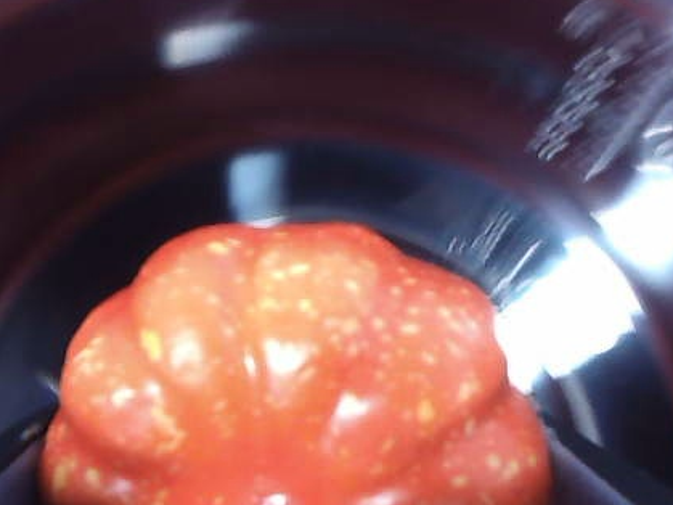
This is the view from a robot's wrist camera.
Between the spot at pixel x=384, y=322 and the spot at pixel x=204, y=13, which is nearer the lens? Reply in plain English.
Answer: Going with the spot at pixel x=384, y=322.
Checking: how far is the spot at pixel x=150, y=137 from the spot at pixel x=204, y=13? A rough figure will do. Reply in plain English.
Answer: Straight line: 3 cm.
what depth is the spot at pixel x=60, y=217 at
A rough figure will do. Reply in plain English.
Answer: Roughly 18 cm.
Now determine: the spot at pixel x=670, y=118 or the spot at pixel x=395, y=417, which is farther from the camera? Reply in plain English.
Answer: The spot at pixel x=670, y=118 is the farther one.
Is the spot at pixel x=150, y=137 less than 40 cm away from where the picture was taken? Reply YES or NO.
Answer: YES
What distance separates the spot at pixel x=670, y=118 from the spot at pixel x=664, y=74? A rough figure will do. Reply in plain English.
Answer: Looks like 1 cm.
